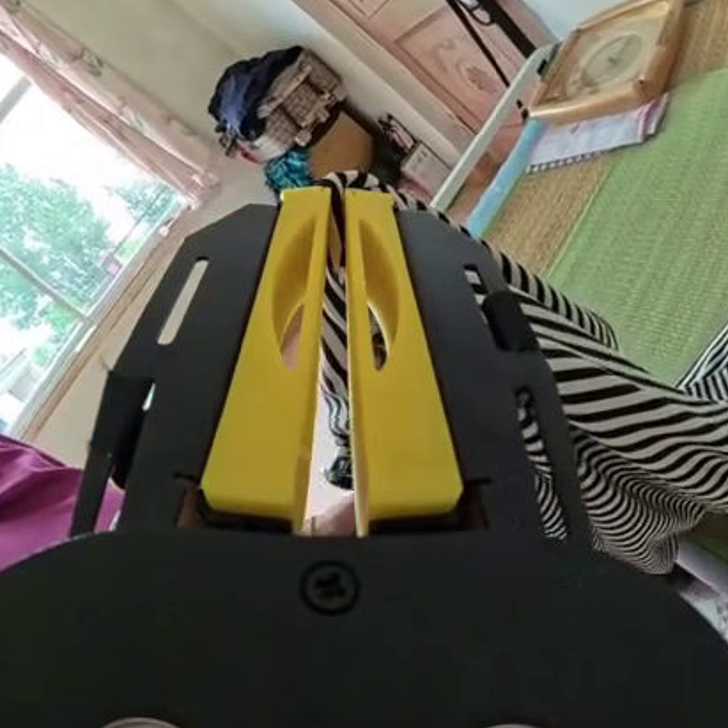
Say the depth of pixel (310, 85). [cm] roughly 233 cm
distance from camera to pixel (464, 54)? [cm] roughly 168 cm
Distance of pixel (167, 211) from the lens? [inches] roughly 132 in
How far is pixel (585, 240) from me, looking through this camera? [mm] roughly 881 mm
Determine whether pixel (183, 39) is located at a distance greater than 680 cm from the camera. no
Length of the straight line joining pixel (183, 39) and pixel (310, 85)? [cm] roughly 131 cm
